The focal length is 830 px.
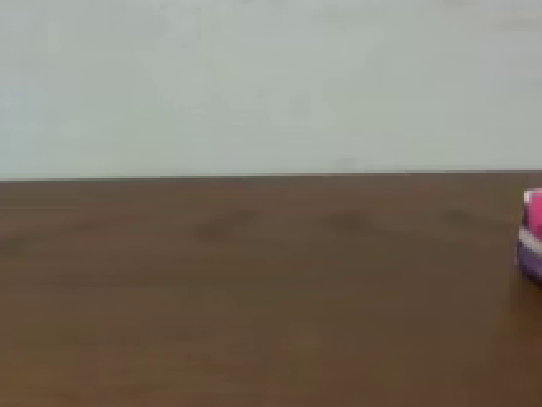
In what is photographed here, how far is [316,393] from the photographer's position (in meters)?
0.390

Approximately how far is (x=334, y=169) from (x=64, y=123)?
200mm

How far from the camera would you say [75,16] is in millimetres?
570

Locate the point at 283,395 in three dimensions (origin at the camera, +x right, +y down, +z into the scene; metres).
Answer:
(0.006, 0.092, 0.387)

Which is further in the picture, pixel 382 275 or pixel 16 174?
pixel 16 174

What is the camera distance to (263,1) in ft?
1.889

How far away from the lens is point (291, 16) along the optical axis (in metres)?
0.581

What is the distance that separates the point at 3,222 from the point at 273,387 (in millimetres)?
252

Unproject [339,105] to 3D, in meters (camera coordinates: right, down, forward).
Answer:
(0.049, -0.069, 0.609)

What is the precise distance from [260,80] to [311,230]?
0.120 metres

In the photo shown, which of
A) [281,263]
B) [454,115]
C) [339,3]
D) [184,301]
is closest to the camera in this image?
[184,301]

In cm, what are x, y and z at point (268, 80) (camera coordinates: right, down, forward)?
(-0.3, -8.5, 59.8)

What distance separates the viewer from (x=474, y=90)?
612 mm

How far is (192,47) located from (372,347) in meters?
0.264

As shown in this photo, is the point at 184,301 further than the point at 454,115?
No

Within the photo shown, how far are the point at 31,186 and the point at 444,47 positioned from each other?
0.310 meters

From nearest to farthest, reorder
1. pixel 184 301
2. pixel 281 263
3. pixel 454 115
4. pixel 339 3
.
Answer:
pixel 184 301 < pixel 281 263 < pixel 339 3 < pixel 454 115

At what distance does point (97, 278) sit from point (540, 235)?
9.91 inches

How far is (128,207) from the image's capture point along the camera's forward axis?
573mm

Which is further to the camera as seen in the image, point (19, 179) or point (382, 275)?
point (19, 179)

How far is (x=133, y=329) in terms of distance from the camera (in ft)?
1.430

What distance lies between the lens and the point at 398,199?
59.1cm

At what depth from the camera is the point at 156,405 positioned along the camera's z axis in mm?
377
